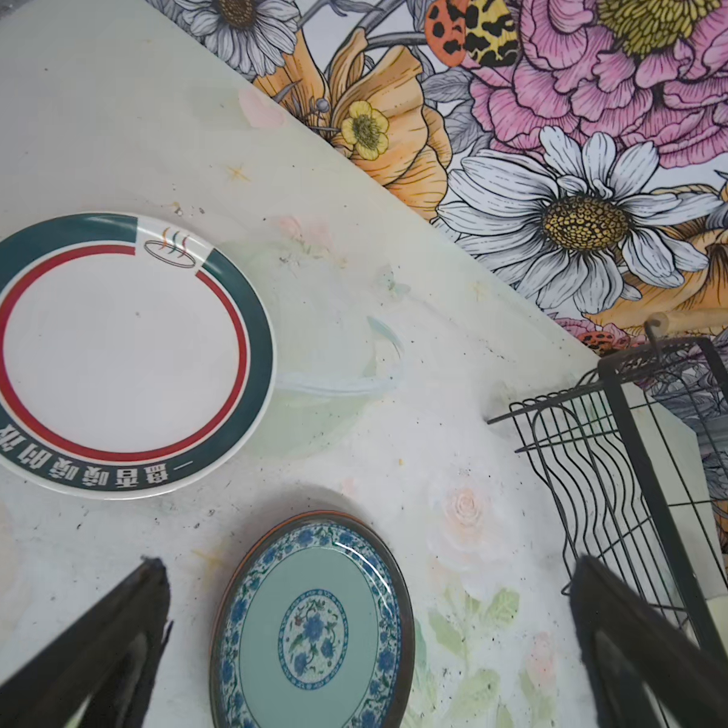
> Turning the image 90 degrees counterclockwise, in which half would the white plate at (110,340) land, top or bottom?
bottom
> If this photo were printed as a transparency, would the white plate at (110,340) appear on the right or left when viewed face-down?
right
